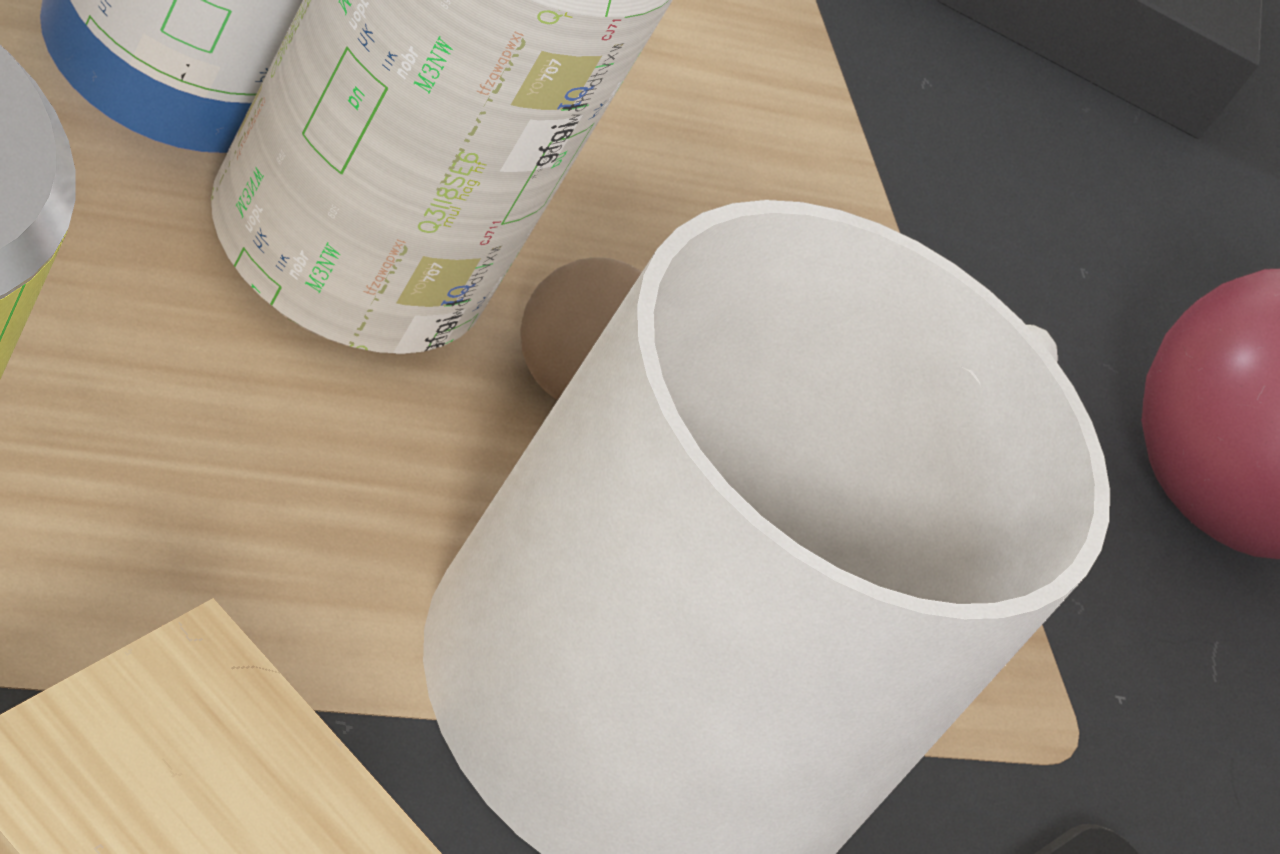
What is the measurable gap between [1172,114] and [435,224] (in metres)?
0.286

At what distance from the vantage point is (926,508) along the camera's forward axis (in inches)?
21.69

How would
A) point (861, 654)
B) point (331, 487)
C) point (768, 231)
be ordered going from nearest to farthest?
point (861, 654) < point (768, 231) < point (331, 487)

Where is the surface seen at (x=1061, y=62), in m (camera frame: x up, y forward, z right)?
(0.095, 0.766, 0.110)

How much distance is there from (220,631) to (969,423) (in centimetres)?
15.7

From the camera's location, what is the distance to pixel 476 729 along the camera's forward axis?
0.521 meters

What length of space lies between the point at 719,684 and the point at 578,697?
2.9 cm

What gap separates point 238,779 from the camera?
0.433 meters

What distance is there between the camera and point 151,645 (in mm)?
441

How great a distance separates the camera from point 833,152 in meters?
0.698

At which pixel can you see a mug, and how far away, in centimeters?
(701,618), 47.7 centimeters

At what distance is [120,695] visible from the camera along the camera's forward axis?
433mm

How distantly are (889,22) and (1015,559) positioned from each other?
253mm

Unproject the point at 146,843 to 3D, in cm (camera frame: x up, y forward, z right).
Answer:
(-6.0, 41.8, -7.1)

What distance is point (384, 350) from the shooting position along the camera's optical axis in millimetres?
577

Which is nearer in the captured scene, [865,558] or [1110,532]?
[865,558]

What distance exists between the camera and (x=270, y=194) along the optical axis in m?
0.561

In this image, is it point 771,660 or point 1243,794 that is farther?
point 1243,794
